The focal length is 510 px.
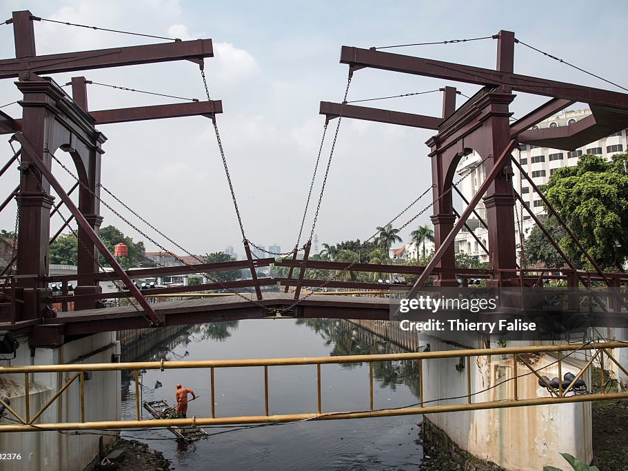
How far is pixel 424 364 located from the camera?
53.7 ft

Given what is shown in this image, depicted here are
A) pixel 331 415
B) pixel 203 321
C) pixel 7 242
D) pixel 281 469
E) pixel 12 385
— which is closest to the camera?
pixel 331 415

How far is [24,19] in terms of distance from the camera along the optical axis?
11059 millimetres

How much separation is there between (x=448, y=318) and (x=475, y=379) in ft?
5.08

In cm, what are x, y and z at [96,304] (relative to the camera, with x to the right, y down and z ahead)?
(-585, 185, 1383)

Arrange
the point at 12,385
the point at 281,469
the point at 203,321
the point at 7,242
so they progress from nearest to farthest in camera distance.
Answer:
1. the point at 12,385
2. the point at 203,321
3. the point at 281,469
4. the point at 7,242

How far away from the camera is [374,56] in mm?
11476

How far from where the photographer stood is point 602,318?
1205 cm

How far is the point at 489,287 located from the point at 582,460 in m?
3.72

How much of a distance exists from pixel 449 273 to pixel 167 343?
34341 millimetres

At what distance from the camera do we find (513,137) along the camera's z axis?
12360 millimetres

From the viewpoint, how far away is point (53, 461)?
9.72 meters

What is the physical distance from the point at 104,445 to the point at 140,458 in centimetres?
106

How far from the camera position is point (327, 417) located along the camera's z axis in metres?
6.76

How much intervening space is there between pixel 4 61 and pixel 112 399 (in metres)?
8.39

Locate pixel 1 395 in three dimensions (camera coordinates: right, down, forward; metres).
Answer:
(-5.45, 2.79, 8.99)

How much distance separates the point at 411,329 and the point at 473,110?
224 inches

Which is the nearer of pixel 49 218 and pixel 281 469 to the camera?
pixel 49 218

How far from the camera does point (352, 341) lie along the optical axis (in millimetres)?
41836

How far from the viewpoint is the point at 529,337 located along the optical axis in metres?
10.8

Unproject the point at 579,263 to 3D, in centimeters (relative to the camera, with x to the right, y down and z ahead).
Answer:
(1646, 176, 3151)

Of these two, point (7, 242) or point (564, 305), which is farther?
point (7, 242)

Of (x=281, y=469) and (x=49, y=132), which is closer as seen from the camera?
(x=49, y=132)
